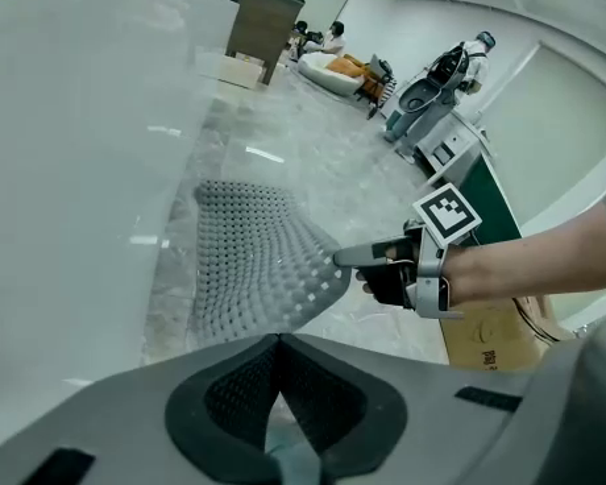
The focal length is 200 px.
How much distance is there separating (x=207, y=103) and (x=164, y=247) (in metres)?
0.783

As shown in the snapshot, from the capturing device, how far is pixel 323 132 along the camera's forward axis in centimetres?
142.3

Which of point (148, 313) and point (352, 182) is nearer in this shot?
point (148, 313)

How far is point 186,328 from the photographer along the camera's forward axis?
0.431m

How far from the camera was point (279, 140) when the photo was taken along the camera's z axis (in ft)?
3.511

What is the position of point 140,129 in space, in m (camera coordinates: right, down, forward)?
(-0.237, -0.171, 0.213)

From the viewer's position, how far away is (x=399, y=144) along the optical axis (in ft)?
7.269

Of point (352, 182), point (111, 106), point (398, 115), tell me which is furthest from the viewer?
point (398, 115)

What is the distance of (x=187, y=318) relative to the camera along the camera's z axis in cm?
44.6

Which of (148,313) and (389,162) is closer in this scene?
(148,313)

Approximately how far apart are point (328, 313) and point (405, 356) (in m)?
0.425

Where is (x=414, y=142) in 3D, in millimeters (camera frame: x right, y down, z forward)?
(1365, -1178, 2146)

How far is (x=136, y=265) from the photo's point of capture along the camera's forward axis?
310mm

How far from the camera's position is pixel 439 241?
21.1 cm

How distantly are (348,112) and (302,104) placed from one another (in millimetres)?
871

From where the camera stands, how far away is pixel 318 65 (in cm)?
234.5

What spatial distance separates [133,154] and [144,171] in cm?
6.8

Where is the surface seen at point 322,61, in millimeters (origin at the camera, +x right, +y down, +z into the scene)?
(374, -2708, 2392)

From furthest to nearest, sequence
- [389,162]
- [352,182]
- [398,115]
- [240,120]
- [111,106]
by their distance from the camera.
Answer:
[398,115] → [389,162] → [352,182] → [240,120] → [111,106]

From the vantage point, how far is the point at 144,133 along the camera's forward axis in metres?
0.231

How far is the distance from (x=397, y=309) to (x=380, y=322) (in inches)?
5.68

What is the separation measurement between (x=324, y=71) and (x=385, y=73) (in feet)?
3.682

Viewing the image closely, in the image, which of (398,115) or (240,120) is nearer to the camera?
(240,120)
